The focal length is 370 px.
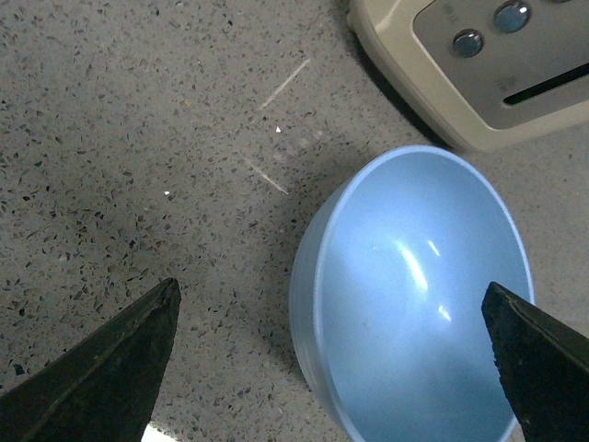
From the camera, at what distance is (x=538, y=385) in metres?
0.08

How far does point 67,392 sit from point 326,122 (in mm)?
176

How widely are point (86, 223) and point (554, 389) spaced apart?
5.82 inches

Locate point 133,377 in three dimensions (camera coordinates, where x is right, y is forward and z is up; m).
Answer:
(-0.034, 0.078, -0.032)

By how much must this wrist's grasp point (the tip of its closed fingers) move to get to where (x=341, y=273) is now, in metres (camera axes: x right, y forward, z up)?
(0.014, 0.085, -0.005)

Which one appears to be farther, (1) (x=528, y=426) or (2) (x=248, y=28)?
(2) (x=248, y=28)

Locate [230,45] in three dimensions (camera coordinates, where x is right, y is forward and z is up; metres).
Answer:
(-0.031, 0.180, 0.089)

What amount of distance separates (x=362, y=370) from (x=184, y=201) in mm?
120

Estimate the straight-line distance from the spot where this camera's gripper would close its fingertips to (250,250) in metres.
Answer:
0.07

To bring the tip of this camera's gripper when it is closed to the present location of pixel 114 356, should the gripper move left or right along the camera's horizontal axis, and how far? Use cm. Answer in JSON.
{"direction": "left", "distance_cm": 4.5}

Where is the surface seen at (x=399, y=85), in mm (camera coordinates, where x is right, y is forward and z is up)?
(63, 217, 84)

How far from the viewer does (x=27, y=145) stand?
0.13 m

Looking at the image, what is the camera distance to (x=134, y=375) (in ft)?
0.26

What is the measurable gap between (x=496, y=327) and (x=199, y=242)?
113 millimetres

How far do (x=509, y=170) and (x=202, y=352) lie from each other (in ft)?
0.94

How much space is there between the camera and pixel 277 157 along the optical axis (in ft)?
0.60

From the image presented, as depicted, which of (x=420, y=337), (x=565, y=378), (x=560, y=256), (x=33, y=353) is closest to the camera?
(x=565, y=378)

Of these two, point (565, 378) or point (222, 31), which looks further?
point (222, 31)

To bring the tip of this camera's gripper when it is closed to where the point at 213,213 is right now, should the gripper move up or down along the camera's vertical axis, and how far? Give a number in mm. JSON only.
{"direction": "up", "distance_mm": 24}

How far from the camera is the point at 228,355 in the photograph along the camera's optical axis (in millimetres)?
156

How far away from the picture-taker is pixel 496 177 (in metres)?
0.29

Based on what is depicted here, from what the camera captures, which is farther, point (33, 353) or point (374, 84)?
point (374, 84)

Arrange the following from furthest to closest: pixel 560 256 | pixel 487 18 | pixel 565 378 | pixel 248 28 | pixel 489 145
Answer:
pixel 560 256
pixel 489 145
pixel 248 28
pixel 487 18
pixel 565 378

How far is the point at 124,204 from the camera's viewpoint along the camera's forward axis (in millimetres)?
143

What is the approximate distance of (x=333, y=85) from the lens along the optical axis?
0.21m

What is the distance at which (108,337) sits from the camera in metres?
0.07

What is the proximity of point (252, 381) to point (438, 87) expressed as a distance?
0.18 meters
